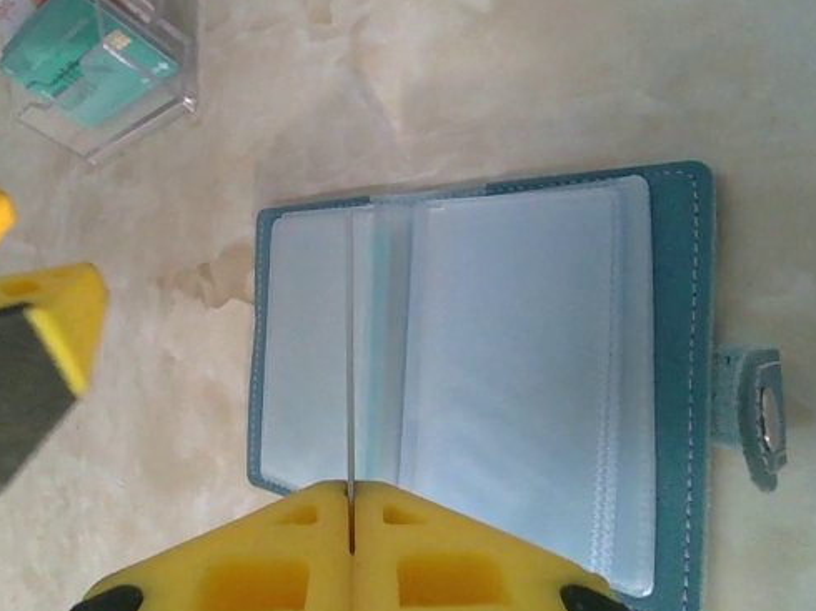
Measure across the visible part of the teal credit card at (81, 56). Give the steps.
True size: about 5.8 cm
Endpoints: (30, 17), (135, 98)
Apparent size = sqrt((135 - 30)^2 + (98 - 17)^2) = 133 px
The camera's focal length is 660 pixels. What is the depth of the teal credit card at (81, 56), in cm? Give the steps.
Distance from the camera = focal length * true size / apparent size = 660 * 5.8 / 133 = 28.8 cm
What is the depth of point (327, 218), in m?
0.22
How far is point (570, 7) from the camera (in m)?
0.17
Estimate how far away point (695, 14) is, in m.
0.15
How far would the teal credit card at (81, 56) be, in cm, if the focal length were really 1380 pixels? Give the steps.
Distance from the camera = focal length * true size / apparent size = 1380 * 5.8 / 133 = 60.2 cm
